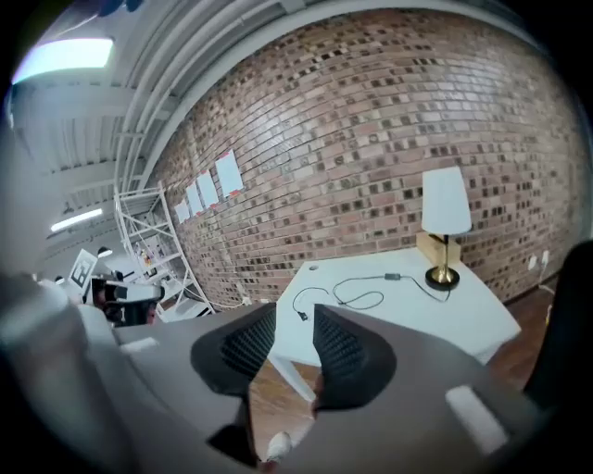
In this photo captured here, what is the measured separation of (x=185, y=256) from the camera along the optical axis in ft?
5.226

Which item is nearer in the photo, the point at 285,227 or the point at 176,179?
the point at 285,227

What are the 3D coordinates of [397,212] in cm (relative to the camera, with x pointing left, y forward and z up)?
(-51.8, 60.7, 10.9)

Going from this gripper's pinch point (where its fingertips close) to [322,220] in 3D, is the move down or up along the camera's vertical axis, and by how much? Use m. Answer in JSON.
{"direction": "up", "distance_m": 0.128}

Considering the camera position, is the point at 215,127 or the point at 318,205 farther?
the point at 215,127

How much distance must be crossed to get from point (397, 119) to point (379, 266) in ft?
2.363

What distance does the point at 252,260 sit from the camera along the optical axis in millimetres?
1080

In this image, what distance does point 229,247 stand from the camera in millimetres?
1147

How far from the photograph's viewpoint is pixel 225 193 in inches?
38.69

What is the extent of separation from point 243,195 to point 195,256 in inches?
44.11

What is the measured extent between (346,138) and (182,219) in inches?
68.95

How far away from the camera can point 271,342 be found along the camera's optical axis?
0.097 meters

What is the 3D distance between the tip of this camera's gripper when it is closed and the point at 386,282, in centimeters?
52.8

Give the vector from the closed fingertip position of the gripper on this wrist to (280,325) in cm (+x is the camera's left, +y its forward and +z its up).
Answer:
(4.4, 32.6, -26.4)

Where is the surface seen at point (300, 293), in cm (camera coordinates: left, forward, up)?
(-2.5, 58.5, -26.3)

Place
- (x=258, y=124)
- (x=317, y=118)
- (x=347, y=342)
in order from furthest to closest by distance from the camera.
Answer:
(x=258, y=124), (x=317, y=118), (x=347, y=342)

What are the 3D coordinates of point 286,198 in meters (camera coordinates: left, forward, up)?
(0.049, 0.816, 0.212)

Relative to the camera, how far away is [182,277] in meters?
1.827

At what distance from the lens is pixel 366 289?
47.8cm

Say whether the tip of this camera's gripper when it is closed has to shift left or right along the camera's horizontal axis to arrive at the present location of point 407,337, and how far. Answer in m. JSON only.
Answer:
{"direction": "right", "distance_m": 0.062}

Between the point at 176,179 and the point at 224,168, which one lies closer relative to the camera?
the point at 224,168

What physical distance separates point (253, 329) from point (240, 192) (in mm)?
991

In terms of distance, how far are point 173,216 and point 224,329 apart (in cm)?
205.7

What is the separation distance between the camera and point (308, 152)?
2.256 ft

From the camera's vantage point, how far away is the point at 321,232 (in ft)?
2.617

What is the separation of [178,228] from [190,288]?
100.6 centimetres

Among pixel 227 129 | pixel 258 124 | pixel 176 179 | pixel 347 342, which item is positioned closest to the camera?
pixel 347 342
